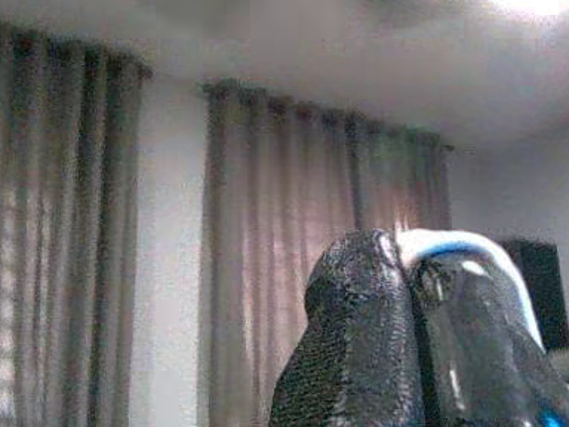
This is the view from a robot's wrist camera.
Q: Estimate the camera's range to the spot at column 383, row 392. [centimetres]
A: ~6.0 cm
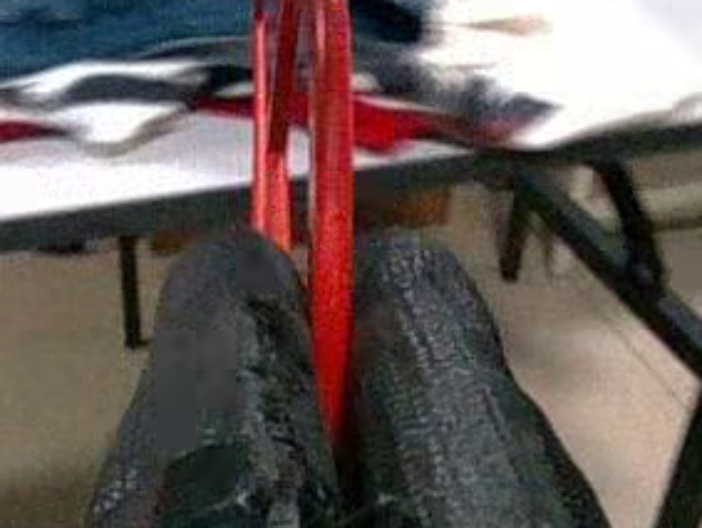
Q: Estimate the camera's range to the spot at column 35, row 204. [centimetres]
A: ~34.9 cm
